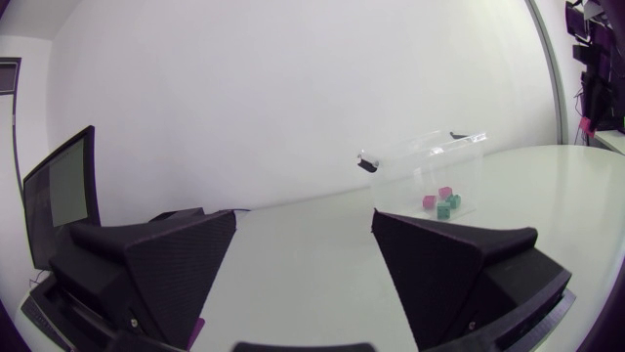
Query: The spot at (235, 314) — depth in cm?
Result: The range from the camera to the spot at (235, 314) is 28.7 centimeters.
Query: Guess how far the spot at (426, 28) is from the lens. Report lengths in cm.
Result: Measured from the camera, the spot at (426, 28) is 67.7 centimeters away.
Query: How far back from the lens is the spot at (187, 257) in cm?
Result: Along the camera's viewing axis, the spot at (187, 257) is 6.3 centimeters out.
